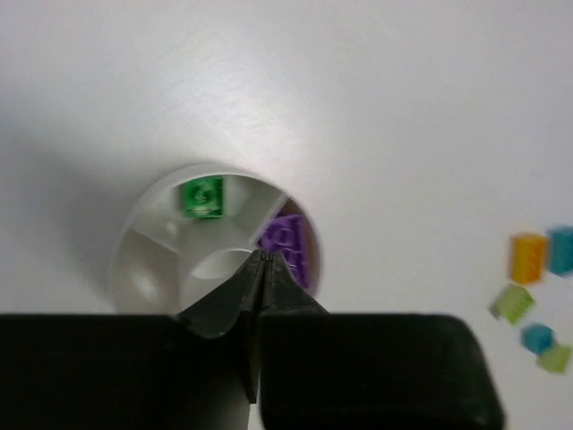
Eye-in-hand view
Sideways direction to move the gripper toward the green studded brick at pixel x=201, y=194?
left
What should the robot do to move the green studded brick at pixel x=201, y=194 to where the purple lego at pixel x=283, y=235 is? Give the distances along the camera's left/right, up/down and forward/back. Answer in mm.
right: 61 / down: 30 / forward: 3
